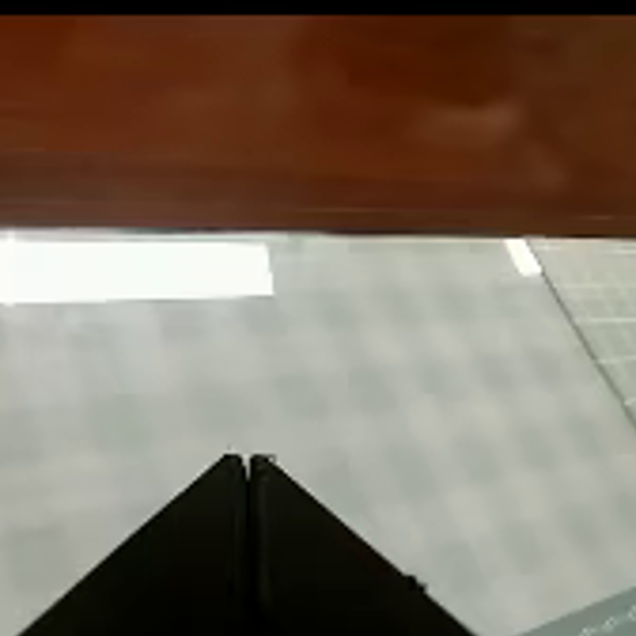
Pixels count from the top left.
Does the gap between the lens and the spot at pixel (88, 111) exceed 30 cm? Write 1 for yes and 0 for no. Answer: 1
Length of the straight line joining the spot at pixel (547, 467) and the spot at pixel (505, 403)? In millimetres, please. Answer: Just about 64 mm.
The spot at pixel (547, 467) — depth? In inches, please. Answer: About 30.7 in.
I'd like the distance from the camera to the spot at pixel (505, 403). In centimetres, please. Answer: Maybe 79.5 cm.
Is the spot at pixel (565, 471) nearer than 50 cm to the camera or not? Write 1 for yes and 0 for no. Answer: 0
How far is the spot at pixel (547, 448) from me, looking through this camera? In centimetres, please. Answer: 79.2 cm from the camera.
